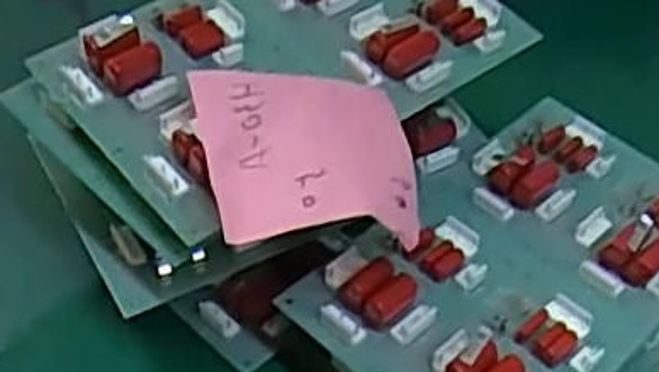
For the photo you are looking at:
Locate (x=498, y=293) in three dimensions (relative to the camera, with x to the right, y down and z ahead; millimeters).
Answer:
(70, 44, 413)

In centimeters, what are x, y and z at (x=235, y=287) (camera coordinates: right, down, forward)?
(-4.2, 4.6, 45.3)

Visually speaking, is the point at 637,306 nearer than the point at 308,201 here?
No

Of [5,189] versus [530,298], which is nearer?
[530,298]

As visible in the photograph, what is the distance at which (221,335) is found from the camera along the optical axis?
447 millimetres

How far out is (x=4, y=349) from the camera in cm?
45.0

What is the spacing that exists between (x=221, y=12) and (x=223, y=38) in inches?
0.43

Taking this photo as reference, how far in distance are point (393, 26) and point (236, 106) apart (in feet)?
0.274

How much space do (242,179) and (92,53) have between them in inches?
3.94

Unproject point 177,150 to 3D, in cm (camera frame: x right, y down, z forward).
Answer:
(-5.9, -1.4, 39.1)

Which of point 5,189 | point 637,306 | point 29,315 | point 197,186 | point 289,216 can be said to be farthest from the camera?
point 5,189

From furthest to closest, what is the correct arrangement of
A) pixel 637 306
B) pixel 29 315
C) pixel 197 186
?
pixel 29 315 → pixel 637 306 → pixel 197 186

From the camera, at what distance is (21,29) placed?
647mm

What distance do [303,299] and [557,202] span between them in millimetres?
129

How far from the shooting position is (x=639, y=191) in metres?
0.467

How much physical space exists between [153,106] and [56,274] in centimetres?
12.1

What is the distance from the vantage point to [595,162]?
0.476 metres

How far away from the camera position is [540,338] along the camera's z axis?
1.304 feet

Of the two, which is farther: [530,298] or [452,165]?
[452,165]

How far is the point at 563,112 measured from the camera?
0.499 m

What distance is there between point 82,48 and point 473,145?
0.185m

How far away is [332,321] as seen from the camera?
39.8 centimetres

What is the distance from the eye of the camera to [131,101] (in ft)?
1.340
